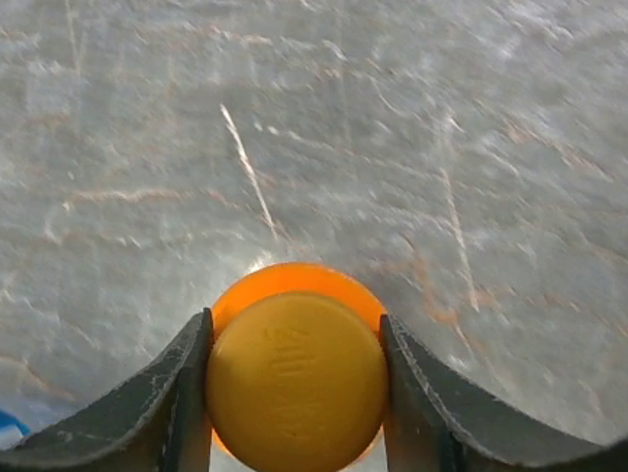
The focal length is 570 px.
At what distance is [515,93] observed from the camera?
242 mm

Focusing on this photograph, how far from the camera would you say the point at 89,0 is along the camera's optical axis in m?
0.28

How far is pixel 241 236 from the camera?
252 mm

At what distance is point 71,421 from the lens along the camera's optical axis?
8.3cm

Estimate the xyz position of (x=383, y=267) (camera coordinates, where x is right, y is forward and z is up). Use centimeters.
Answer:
(2.9, 24.1, -1.4)

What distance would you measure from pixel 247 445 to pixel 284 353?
0.02m

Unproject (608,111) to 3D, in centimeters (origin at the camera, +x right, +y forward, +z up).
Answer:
(12.2, 23.6, 5.2)

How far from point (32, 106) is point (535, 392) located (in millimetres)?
263

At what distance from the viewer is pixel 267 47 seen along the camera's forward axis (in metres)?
0.26

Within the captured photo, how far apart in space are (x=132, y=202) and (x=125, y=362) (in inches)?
2.86

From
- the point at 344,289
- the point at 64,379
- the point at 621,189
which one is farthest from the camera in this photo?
the point at 64,379

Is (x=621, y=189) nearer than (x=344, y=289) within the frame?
No

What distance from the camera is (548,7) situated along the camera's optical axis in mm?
244

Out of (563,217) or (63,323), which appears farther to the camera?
(63,323)

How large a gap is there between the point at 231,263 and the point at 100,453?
0.19 m

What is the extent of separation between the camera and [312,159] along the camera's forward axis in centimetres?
25.1

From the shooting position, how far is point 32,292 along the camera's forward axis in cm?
26.2

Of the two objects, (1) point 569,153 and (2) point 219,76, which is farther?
(2) point 219,76

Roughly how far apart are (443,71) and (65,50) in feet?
0.59

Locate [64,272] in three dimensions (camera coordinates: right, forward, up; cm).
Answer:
(-11.6, 26.1, -1.7)

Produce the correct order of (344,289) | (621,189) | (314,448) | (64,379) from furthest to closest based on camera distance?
1. (64,379)
2. (621,189)
3. (344,289)
4. (314,448)

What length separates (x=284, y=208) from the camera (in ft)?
0.82

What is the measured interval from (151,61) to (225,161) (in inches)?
2.43
